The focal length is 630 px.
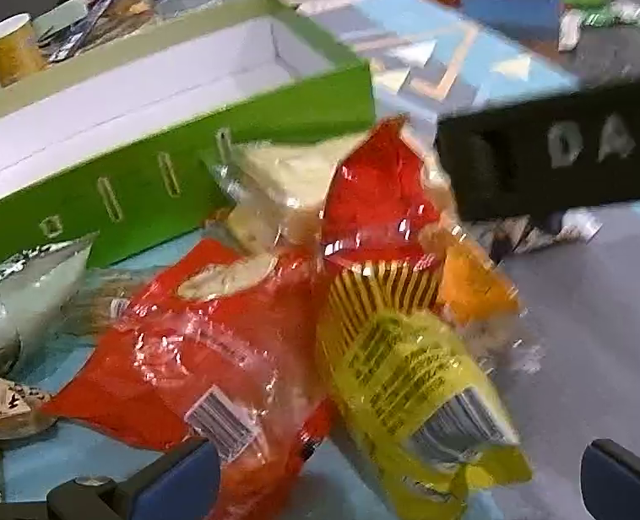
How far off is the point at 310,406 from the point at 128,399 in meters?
0.069

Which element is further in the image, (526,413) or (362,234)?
(526,413)

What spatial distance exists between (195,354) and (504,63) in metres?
0.362

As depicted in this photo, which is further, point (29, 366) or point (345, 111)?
point (345, 111)

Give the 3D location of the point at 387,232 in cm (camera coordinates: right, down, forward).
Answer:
(2.1, -0.9, 19.7)

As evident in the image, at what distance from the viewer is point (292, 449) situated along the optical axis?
8.92 inches

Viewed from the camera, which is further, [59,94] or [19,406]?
[59,94]

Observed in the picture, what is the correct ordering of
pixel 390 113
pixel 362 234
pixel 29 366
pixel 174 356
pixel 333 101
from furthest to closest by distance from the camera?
pixel 390 113 > pixel 333 101 > pixel 29 366 > pixel 174 356 > pixel 362 234

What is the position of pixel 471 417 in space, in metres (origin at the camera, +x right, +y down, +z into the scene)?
(0.040, 0.042, 0.161)

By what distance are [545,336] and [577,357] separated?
1.8 cm

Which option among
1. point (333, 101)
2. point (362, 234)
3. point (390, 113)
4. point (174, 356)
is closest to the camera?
point (362, 234)

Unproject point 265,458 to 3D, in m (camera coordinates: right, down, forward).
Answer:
(-0.020, 0.071, 0.218)

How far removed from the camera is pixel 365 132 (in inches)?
14.13

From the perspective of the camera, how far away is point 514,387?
0.254m

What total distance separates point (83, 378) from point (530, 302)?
203mm

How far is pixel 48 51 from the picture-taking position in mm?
939

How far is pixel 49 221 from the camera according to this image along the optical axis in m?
0.329

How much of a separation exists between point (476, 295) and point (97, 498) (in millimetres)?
188

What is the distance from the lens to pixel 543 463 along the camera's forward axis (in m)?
0.226

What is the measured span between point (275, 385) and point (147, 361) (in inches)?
1.95

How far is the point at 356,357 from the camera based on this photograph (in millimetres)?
189

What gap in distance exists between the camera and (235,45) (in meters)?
0.512

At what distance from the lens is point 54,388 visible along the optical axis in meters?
0.298
